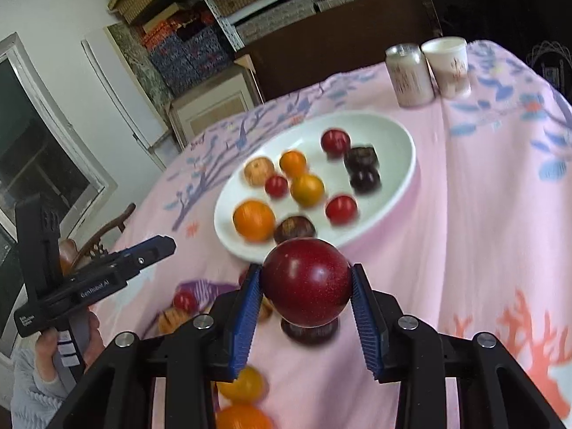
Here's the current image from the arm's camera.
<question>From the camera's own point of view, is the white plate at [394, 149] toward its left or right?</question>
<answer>right</answer>
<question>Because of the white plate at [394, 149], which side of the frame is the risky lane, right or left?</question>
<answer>right</answer>
